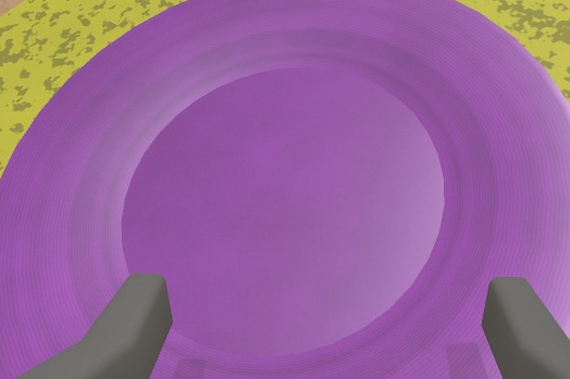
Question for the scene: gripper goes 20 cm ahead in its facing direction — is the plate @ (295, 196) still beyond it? No.
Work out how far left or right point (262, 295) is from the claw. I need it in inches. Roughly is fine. 1 in to the left, approximately.
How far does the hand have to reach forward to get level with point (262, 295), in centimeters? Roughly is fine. 5 cm.
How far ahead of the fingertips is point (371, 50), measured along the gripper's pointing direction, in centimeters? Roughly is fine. I'd say 13 cm.
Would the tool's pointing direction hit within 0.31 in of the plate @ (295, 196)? No.
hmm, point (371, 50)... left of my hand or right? Right, as far as I can tell.
